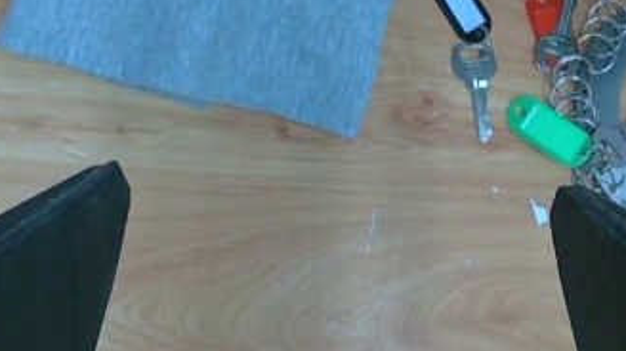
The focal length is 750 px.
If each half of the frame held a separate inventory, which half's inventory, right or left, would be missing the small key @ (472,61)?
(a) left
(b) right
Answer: a
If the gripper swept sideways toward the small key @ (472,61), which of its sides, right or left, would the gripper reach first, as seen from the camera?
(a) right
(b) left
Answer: b
